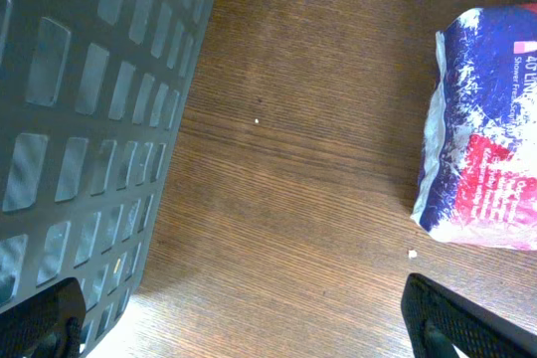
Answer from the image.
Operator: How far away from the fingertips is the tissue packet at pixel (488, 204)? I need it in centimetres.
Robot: The gap is 15.6 centimeters.
